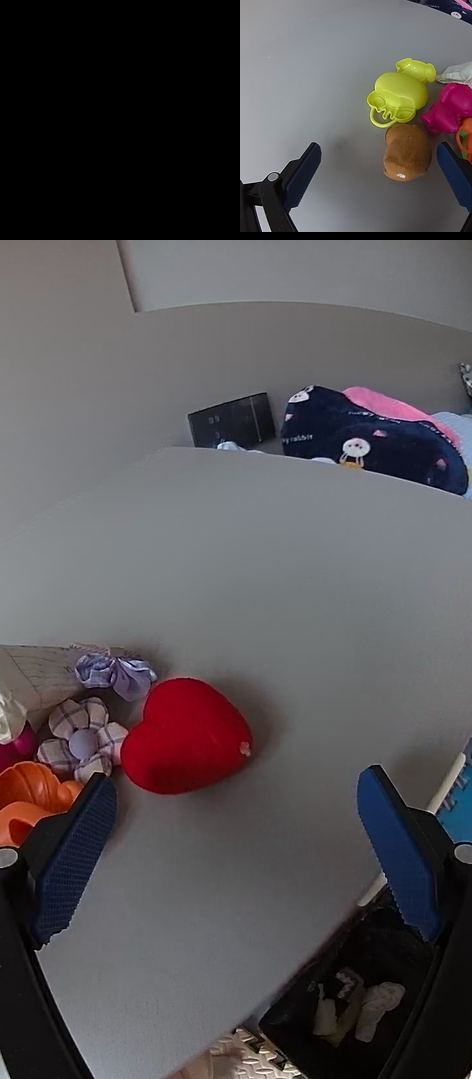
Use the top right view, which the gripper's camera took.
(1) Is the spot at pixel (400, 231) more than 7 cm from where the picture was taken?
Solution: Yes.
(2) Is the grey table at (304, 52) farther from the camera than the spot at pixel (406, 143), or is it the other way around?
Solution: grey table at (304, 52)
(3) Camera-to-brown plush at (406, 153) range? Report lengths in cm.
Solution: 9.7
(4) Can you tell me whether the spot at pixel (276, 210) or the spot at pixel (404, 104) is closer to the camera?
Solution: spot at pixel (276, 210)
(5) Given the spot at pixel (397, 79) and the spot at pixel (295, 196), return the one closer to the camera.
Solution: spot at pixel (295, 196)
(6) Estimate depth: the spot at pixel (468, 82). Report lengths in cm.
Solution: 10.7
